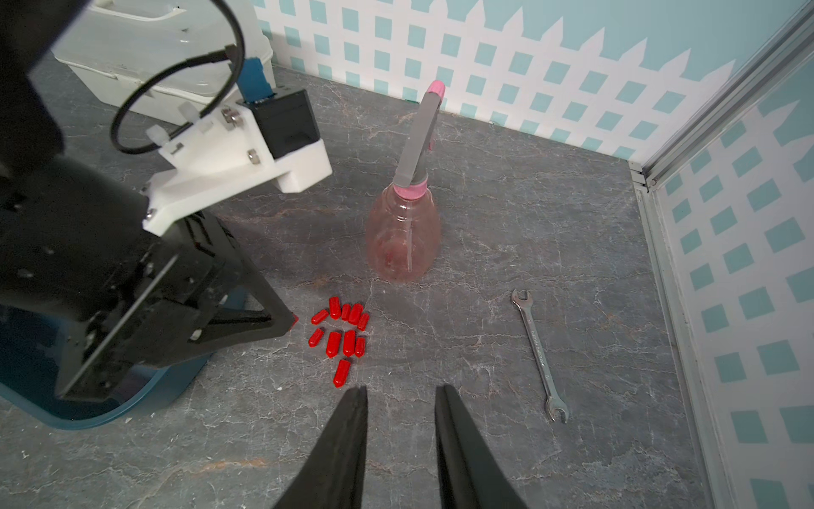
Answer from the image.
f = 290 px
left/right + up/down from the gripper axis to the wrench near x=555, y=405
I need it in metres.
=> Right by 0.159 metres and down by 0.182 metres
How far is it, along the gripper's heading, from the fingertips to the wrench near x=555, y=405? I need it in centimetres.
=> Approximately 13.4 centimetres
